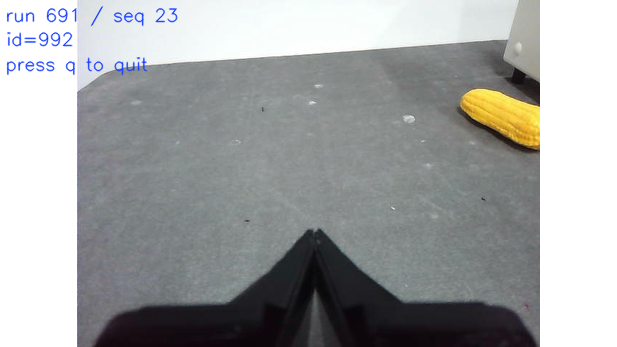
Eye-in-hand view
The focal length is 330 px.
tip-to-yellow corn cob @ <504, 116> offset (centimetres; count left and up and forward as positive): -21, +0, +27
